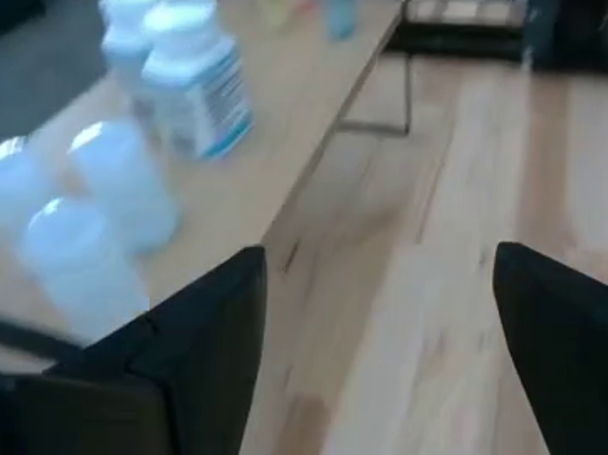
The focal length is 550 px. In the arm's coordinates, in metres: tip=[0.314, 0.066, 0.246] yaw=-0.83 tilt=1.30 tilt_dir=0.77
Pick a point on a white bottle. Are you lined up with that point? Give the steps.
White bottle: pixel (120, 172)
Spot straight below the gripper: below the image
Gap right in the image: about -0.107 m
Gap up in the image: about 0.116 m
Image right, in the arm's axes = (cos(yaw), sin(yaw)) = (cos(-0.83), sin(-0.83)) = (0.675, -0.738)
Image up, in the arm's axes = (-sin(yaw), cos(yaw)) = (0.738, 0.675)
Move = gap right * image right + gap up * image up = -0.107 * (0.675, -0.738) + 0.116 * (0.738, 0.675) = (0.013, 0.157) m
Target = tip + move = (0.314, 0.066) + (0.013, 0.157) = (0.327, 0.223) m
Distance to move = sqrt(0.013^2 + 0.157^2) = 0.158 m
Lined up (within 0.02 m)? 0.158 >= 0.02, so no
